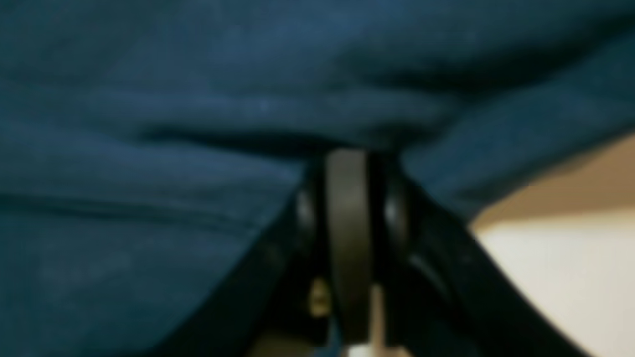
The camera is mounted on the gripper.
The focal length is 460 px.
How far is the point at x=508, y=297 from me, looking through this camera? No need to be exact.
I'd say 66 mm.
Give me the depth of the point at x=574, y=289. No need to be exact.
100 mm or so.
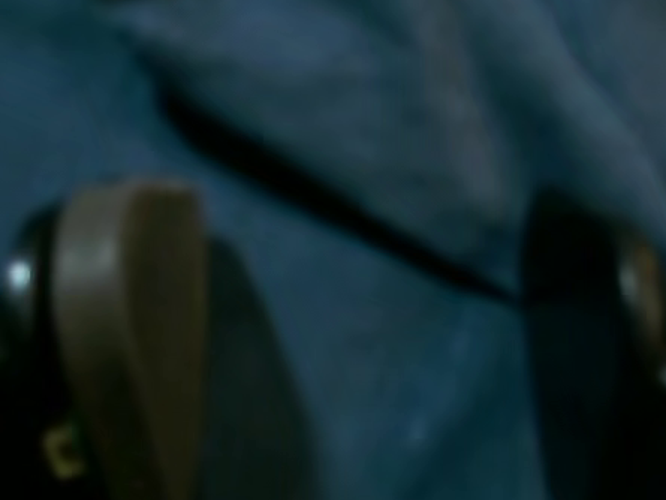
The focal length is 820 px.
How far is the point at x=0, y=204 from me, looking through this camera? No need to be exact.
I'd say 120 mm.
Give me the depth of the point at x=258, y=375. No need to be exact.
112 mm or so.
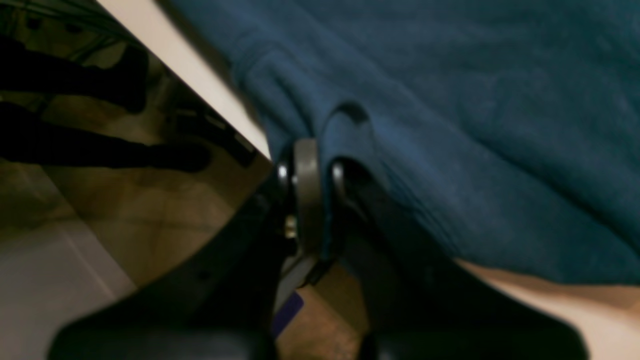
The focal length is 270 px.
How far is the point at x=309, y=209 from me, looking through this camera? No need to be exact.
I'd say 95 mm.
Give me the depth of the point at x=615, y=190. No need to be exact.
113 mm or so.
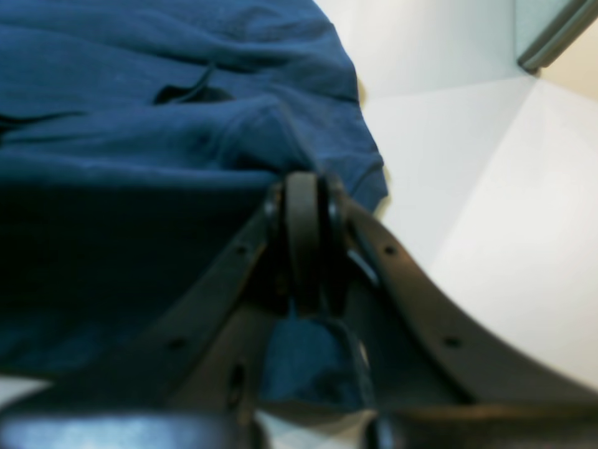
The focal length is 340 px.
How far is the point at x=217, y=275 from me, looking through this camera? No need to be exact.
I'd say 76 mm.
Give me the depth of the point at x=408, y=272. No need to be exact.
74 mm or so.
